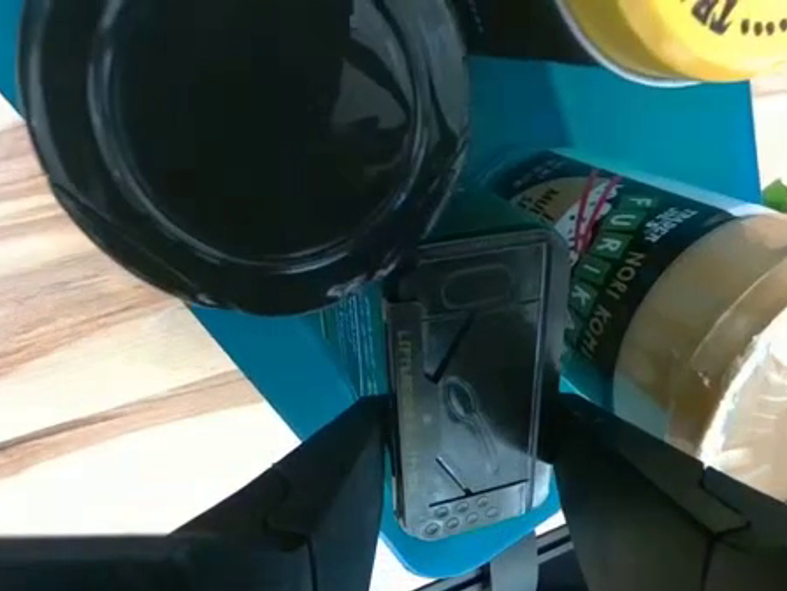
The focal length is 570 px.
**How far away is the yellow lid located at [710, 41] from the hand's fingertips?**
0.072 m

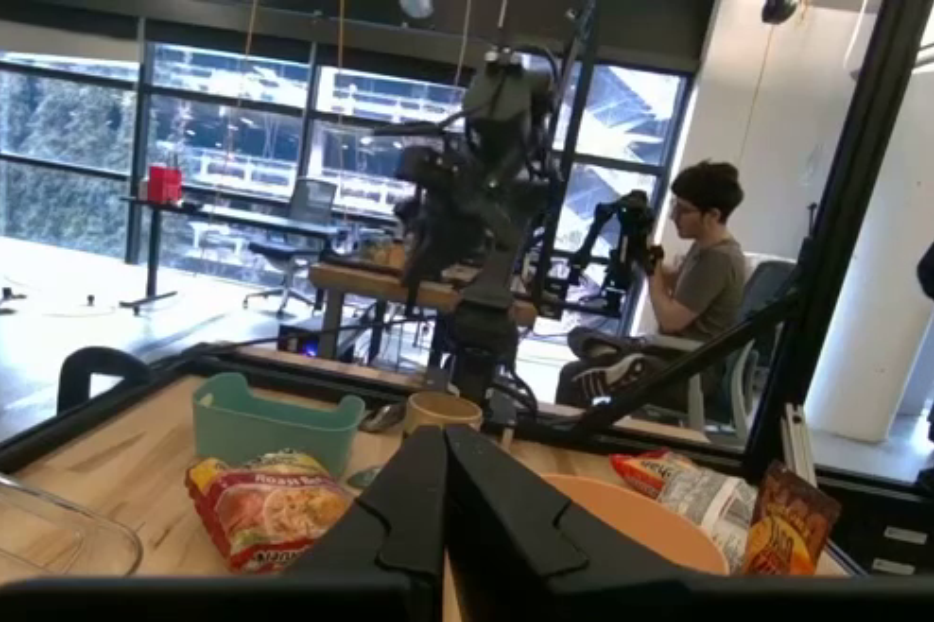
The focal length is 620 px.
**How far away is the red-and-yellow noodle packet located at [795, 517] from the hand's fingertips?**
0.411 m

